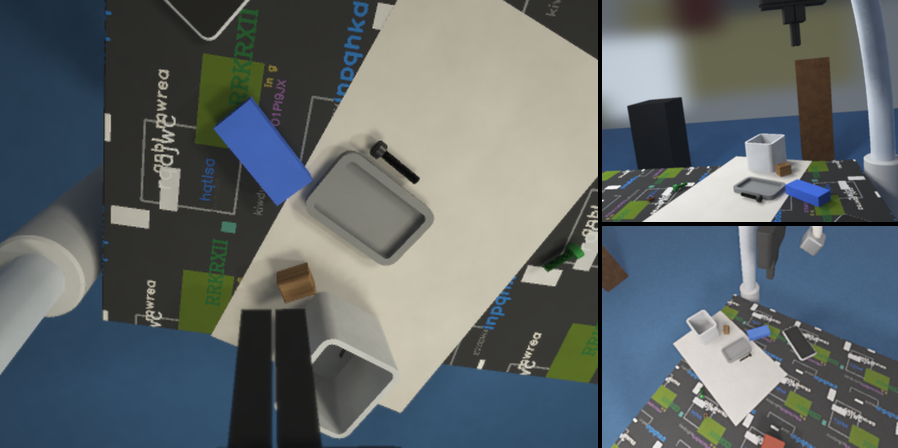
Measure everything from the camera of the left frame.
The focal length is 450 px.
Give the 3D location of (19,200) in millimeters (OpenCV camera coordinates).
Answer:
(-724, -60, 1116)

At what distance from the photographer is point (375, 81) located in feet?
1.236

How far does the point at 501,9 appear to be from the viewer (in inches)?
14.21

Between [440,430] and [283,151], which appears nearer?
[283,151]

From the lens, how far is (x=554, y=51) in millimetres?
376

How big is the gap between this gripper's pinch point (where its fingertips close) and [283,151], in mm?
282

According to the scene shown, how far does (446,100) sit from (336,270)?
0.184 metres

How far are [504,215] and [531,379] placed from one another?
1.237m

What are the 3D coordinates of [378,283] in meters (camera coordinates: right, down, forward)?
(0.078, 0.059, 0.454)

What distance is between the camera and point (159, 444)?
1.479 metres

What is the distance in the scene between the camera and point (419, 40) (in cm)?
36.6

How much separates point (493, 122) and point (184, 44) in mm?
268

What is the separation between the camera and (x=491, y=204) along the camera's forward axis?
42.7 cm

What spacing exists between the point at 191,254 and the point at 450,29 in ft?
0.977

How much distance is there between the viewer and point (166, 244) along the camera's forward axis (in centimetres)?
42.5

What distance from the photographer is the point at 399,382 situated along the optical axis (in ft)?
1.665

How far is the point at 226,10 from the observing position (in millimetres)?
341

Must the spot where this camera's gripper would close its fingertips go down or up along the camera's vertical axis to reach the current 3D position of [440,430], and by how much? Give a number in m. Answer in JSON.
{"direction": "down", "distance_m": 0.651}

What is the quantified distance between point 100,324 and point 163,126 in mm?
1079

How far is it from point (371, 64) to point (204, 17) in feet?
0.452

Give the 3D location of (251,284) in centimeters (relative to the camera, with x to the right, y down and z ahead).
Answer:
(-4.9, 6.0, 44.7)
